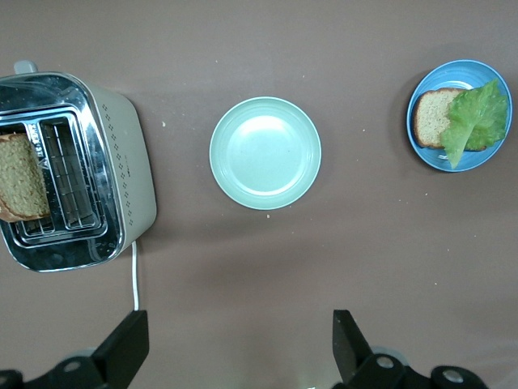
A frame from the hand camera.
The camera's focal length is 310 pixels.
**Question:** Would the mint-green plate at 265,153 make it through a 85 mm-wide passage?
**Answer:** No.

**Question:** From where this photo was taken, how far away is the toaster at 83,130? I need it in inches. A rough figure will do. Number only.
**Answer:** 15

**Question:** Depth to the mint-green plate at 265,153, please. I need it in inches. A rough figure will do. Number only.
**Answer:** 23

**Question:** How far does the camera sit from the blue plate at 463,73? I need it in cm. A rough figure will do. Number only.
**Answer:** 57

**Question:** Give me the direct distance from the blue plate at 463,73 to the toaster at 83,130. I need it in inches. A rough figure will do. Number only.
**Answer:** 25

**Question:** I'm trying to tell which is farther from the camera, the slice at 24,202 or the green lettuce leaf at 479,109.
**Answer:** green lettuce leaf

